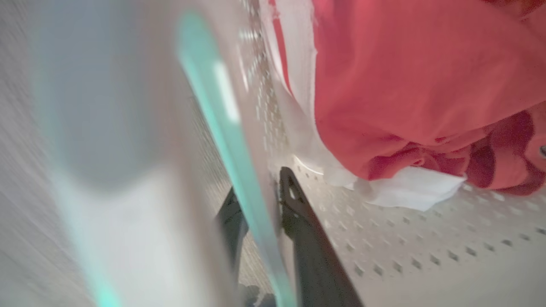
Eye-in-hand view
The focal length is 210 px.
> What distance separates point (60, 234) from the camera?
Approx. 9.6 inches
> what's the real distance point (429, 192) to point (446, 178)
Approx. 0.7 inches
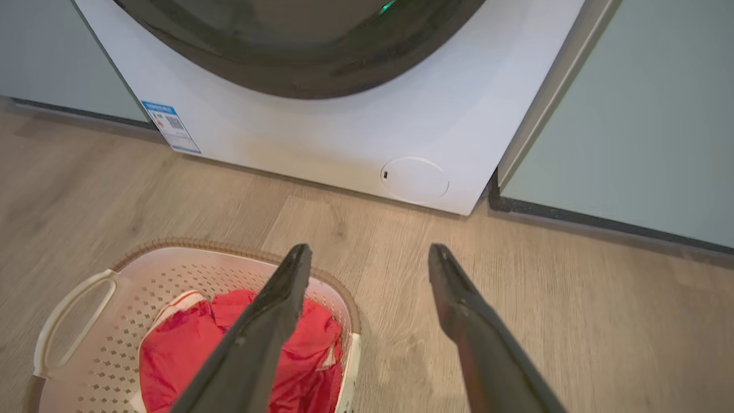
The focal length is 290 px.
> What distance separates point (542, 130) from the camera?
Approx. 14.4 inches
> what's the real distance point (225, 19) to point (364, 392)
Approx. 19.4 inches
